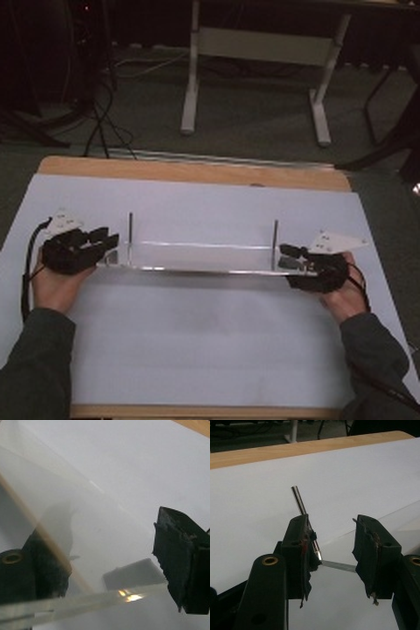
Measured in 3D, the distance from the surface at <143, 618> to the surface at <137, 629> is 0.8cm.
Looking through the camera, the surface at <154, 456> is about 28.4cm away.
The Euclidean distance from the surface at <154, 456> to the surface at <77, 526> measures 14.0cm.
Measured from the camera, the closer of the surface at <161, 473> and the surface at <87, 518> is the surface at <87, 518>.
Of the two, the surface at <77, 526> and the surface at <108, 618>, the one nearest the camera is the surface at <108, 618>.
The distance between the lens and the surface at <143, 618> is 16.1cm.
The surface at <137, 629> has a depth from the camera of 15.6cm.
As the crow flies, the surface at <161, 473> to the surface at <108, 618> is 16.8cm.
